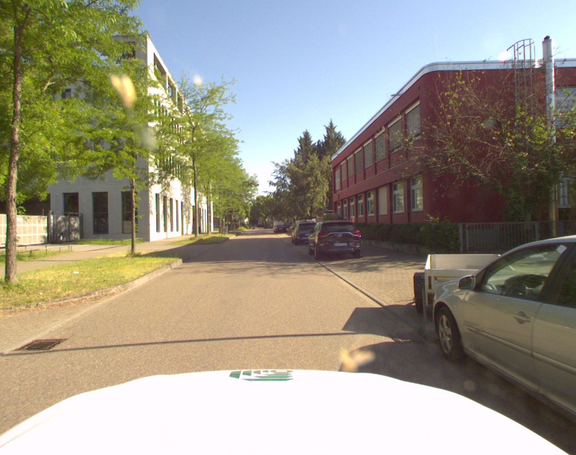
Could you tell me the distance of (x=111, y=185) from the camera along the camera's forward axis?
34054 mm

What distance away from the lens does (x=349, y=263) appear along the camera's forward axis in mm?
14392

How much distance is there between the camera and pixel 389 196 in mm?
25451

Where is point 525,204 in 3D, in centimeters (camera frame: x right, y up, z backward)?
(917, 90, -1603)

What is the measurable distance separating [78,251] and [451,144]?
2014 centimetres

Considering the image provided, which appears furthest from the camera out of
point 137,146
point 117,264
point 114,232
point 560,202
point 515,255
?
point 114,232

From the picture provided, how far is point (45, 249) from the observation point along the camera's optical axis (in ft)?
57.9

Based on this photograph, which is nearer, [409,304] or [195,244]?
[409,304]

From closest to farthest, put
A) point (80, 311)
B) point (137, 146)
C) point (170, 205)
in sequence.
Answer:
point (80, 311), point (137, 146), point (170, 205)

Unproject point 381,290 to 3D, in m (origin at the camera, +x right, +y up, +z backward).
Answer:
(2.01, -1.38, -8.81)

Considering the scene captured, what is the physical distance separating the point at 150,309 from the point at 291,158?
2137 inches

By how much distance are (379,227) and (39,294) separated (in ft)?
60.6

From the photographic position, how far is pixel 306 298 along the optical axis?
8.04 m

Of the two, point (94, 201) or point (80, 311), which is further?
point (94, 201)

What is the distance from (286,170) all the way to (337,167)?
18771 mm

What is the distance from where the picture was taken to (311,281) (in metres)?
10.3

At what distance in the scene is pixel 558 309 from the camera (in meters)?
2.84

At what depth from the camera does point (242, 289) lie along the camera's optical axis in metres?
9.04

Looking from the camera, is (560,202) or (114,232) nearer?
(560,202)

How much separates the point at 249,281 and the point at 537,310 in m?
7.88

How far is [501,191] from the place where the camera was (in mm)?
15740

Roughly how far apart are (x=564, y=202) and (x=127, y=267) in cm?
1976

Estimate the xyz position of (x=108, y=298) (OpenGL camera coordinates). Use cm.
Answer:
(-394, -154, -824)
